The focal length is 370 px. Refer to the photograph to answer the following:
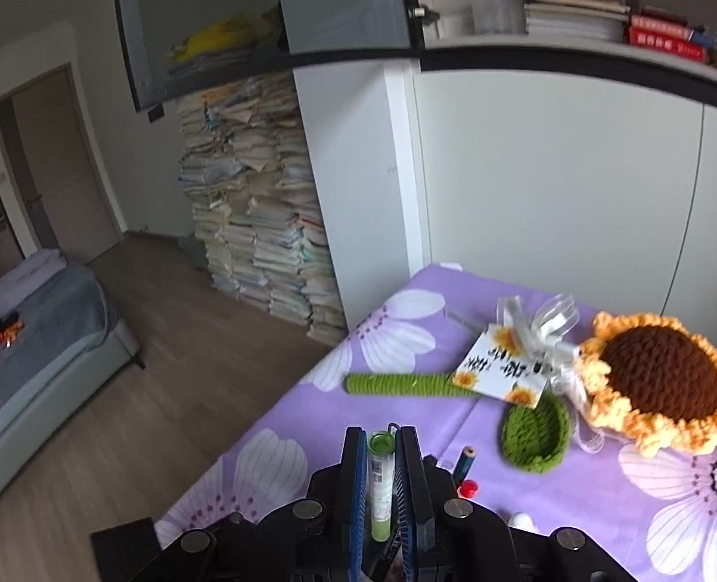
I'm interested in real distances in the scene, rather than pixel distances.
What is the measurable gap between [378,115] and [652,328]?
1.890 feet

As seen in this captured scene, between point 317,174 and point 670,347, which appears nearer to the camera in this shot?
point 670,347

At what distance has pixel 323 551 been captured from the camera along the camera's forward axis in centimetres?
6.3

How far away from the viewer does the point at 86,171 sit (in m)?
2.766

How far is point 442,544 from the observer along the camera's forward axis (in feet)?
0.206

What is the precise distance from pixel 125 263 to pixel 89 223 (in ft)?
3.349

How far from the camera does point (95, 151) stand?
2.753 m

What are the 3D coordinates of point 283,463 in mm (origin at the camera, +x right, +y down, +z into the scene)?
(-74, 163, 320)

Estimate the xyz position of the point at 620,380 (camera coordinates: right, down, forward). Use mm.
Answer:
(239, 74, 266)

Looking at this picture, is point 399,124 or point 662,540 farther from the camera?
point 399,124

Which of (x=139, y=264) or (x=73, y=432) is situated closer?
(x=73, y=432)

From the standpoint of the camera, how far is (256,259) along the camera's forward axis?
1.345m

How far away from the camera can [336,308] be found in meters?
1.177

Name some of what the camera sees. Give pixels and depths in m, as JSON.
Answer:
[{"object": "crocheted sunflower", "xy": [669, 380], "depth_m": 0.226}]

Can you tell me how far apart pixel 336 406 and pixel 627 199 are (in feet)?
1.859

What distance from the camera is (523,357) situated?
1.120ft

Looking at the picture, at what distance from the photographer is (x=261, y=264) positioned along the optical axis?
133.6 centimetres

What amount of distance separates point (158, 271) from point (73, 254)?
1.641 meters
